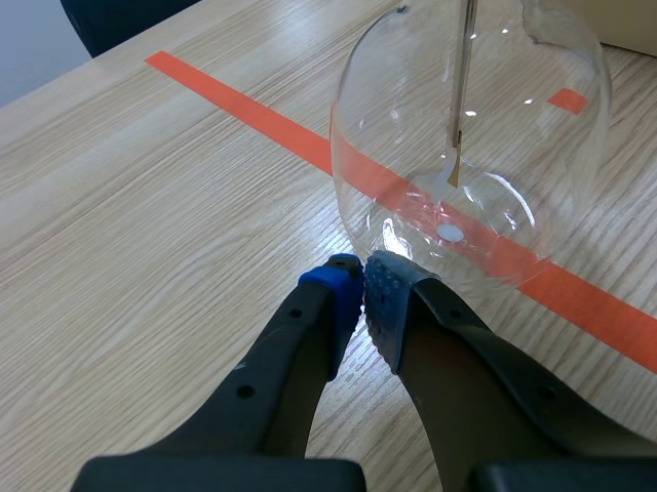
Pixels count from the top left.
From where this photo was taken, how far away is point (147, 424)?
15.8 cm
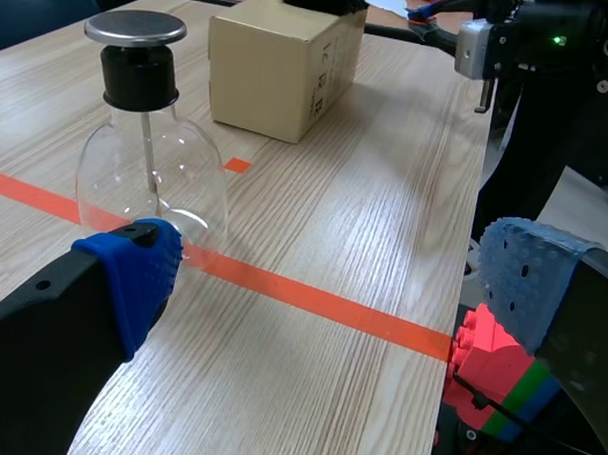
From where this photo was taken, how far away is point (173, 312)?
28.0 cm
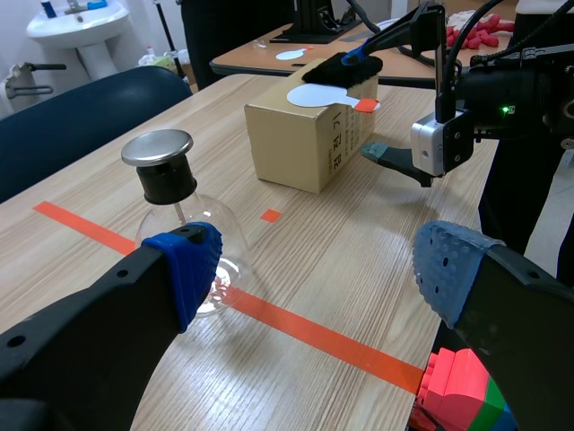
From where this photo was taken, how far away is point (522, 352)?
8.2 cm
